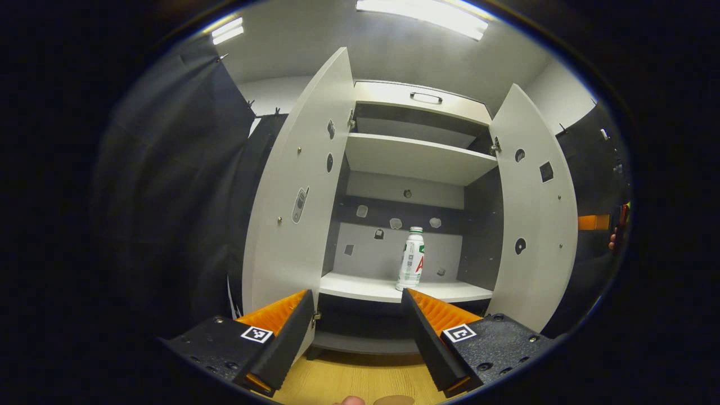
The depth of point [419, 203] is 68.2 cm.
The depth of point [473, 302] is 39.8 cm.
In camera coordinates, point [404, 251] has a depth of 46.5 cm.
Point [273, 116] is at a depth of 103.7 cm.
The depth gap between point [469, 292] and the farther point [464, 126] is 12.1 cm.
